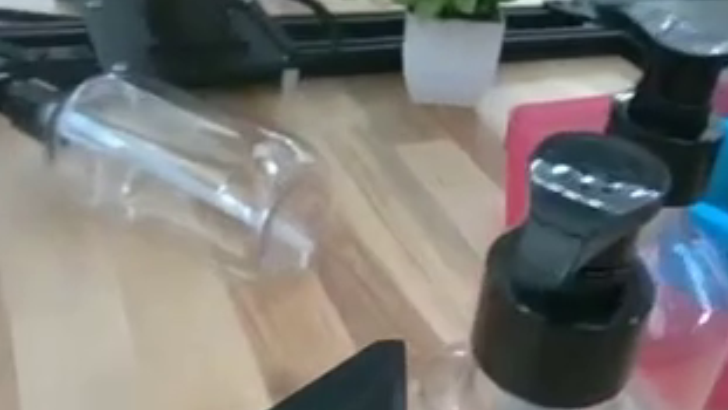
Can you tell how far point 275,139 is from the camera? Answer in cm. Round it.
37 centimetres
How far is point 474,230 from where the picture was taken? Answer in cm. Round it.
43 centimetres
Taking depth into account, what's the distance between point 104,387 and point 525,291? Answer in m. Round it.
0.25 metres
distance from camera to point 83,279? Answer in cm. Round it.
38 centimetres
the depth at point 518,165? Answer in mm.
408 millimetres
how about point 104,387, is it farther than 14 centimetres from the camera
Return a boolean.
true
